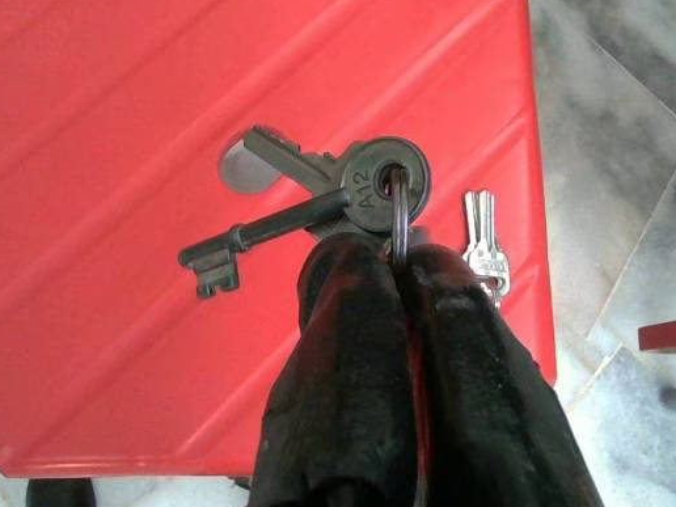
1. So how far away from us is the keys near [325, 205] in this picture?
11.1 cm
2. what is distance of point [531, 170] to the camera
25.2 cm
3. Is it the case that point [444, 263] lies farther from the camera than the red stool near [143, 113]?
no
